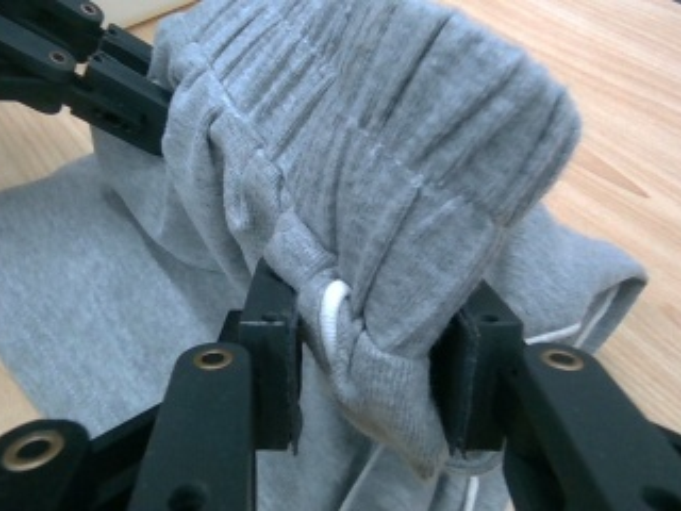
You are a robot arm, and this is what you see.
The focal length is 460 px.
Given the waistband at column 379, row 192 and the spot at column 347, row 465, the farther one from the lens is the spot at column 347, row 465.
From the lens, the spot at column 81, row 79 is about 14.2 centimetres away.
The camera depth at the white drawcord at column 330, row 314 is 8.4 centimetres.
